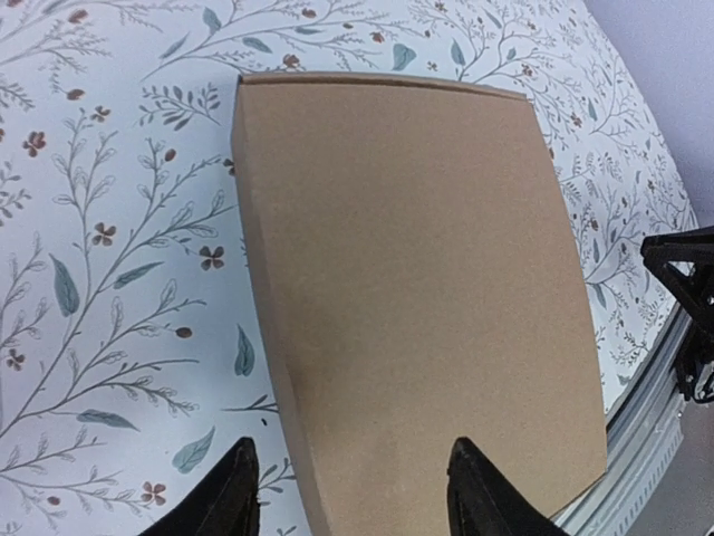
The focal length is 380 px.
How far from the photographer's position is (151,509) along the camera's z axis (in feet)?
0.505

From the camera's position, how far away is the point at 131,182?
7.21 inches

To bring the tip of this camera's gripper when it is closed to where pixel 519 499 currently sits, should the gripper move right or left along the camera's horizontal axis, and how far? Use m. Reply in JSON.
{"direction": "right", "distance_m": 0.033}

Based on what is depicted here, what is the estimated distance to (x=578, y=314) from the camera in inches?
7.64

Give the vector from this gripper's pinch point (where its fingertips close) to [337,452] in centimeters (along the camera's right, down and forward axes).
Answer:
(-0.7, 2.1, 4.3)

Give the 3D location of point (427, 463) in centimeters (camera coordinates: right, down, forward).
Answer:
(3.2, 8.7, 14.7)

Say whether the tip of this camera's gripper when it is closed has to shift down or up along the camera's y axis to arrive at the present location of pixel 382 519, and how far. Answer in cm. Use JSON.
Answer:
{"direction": "down", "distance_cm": 5.6}

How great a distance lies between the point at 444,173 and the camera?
6.90 inches

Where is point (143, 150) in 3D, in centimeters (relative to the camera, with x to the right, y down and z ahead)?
(-11.9, -6.4, 18.8)

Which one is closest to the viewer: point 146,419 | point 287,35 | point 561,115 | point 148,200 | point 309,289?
point 309,289

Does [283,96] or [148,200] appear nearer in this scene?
[283,96]

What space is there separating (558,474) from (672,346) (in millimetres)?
320

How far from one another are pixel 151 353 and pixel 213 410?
44mm

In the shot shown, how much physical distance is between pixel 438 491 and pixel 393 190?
137 millimetres

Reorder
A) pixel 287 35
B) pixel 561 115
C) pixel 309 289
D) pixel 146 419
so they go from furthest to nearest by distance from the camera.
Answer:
pixel 561 115
pixel 287 35
pixel 146 419
pixel 309 289

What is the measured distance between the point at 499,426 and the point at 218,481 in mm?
139

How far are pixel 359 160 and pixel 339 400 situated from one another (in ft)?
0.328

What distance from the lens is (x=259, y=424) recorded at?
0.605ft

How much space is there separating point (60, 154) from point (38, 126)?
0.096ft

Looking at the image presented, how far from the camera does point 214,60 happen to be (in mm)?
212

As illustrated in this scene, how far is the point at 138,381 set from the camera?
0.549 ft

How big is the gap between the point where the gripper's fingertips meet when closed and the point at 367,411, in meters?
0.051

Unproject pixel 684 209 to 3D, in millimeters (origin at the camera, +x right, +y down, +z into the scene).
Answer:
(498, -80, 419)

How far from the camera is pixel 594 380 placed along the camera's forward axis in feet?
0.628

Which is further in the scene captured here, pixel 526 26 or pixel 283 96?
pixel 526 26

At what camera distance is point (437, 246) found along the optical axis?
0.167m

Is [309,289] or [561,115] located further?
[561,115]
